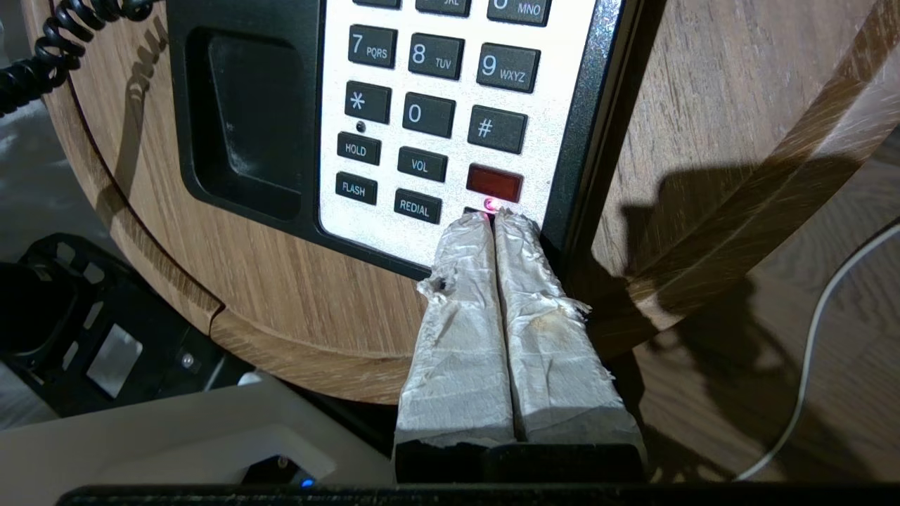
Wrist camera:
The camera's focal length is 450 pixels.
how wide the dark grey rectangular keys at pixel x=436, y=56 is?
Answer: 0.010 m
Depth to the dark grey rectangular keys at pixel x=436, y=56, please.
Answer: 0.119 m
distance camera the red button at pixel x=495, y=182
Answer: 0.123 m
